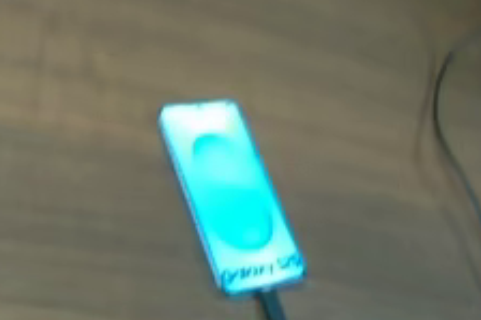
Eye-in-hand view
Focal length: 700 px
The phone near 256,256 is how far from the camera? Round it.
approximately 0.47 m
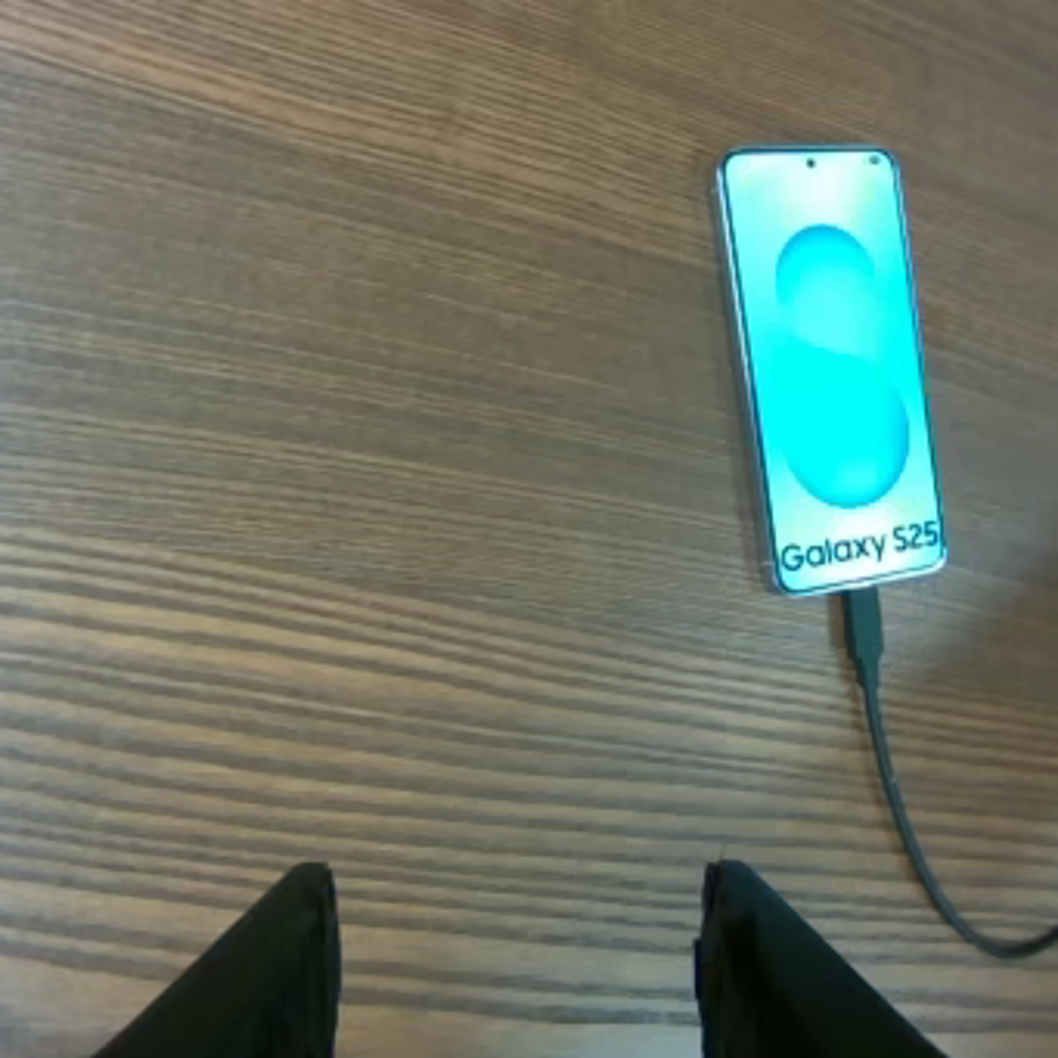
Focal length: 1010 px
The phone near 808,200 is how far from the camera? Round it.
approximately 0.33 m
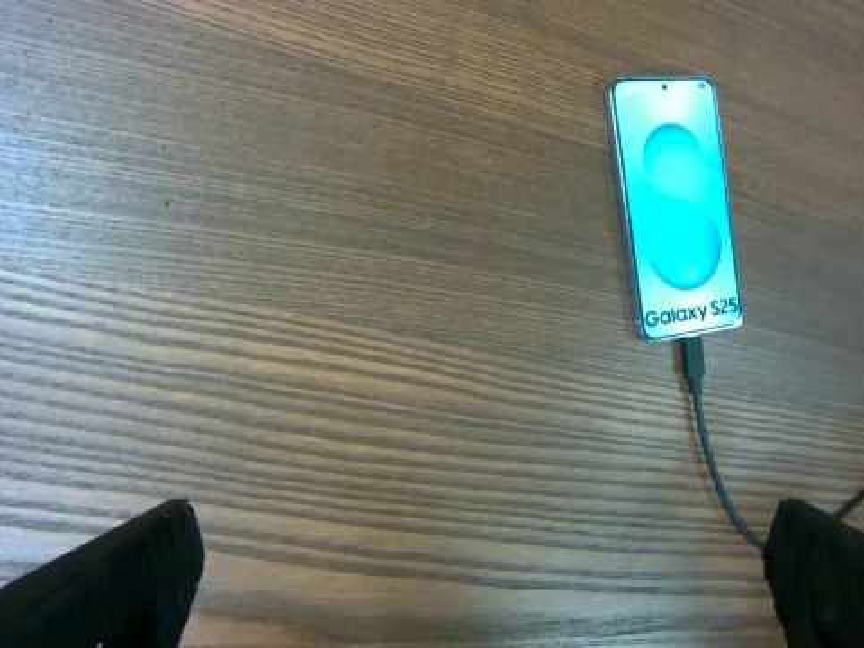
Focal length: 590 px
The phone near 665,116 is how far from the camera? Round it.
approximately 0.33 m
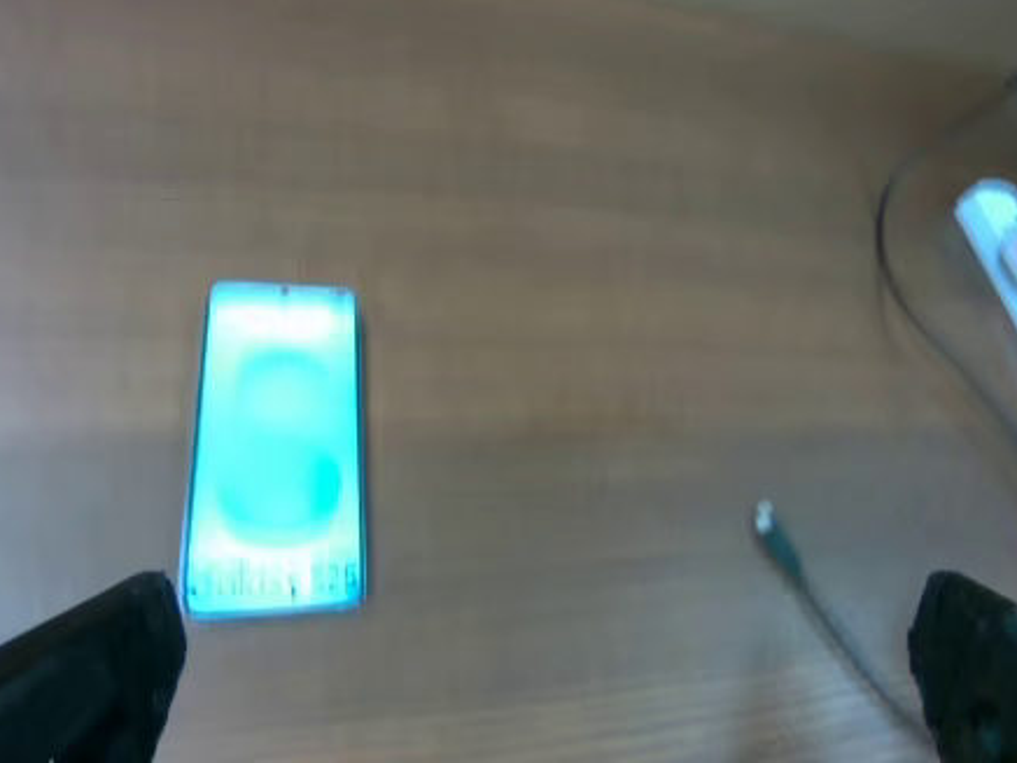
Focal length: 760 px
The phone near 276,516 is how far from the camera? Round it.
approximately 0.31 m
